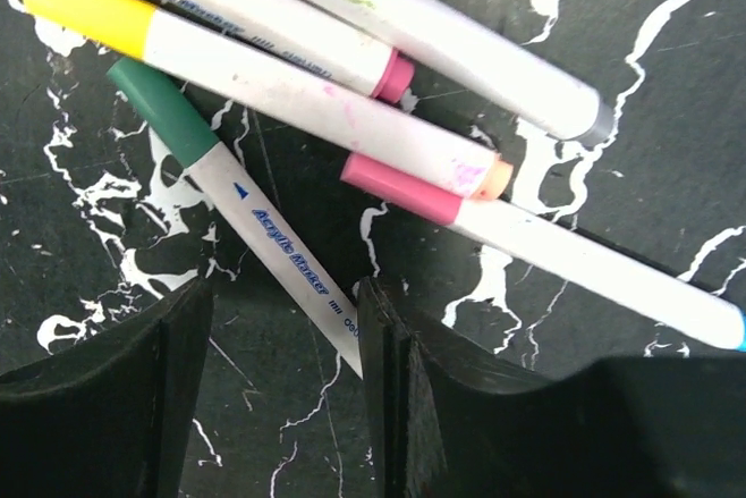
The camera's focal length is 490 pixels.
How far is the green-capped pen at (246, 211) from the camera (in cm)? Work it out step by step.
Real size ≈ 1.3 cm
Endpoints: (230, 225), (265, 196)
Size in the image = √((265 − 230)² + (225 − 196)²) = 45 px
Distance from the camera = focal length × real size ÷ size in the image = 490 × 1.3 ÷ 45 = 14.2 cm
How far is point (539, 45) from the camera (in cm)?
11.4
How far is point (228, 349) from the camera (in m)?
0.171
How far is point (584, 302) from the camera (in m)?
0.145
